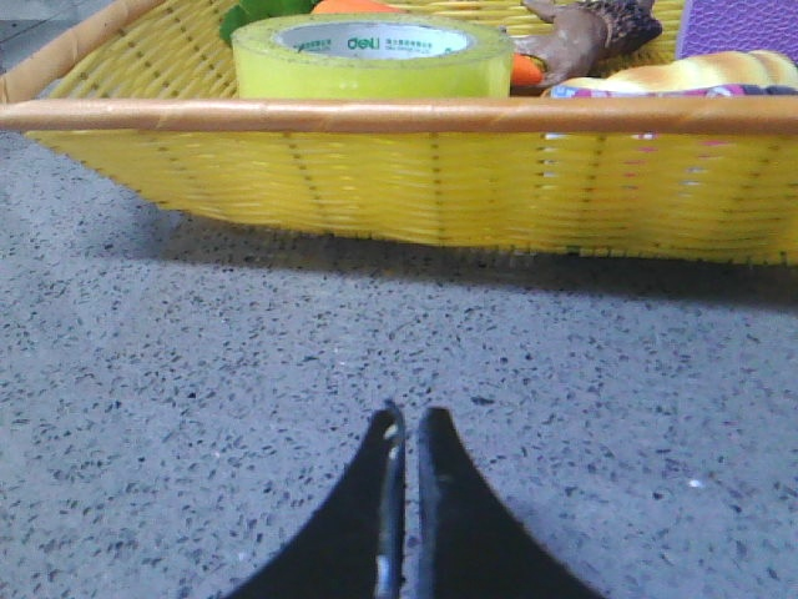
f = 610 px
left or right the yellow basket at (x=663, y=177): Right.
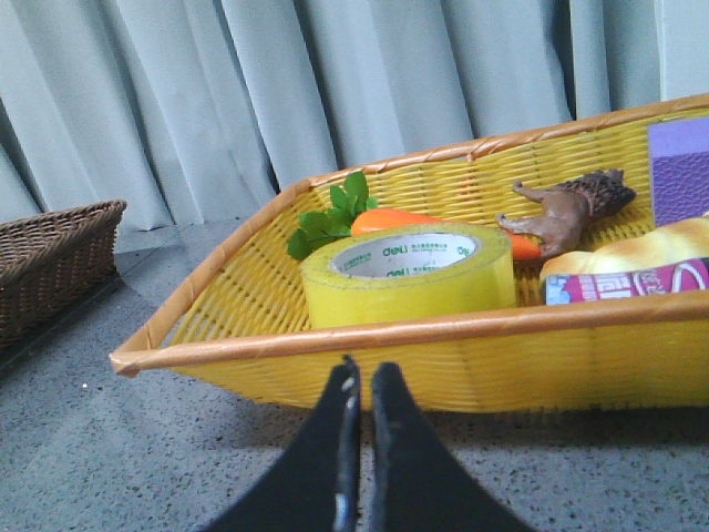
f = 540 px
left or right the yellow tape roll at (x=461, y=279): Right.
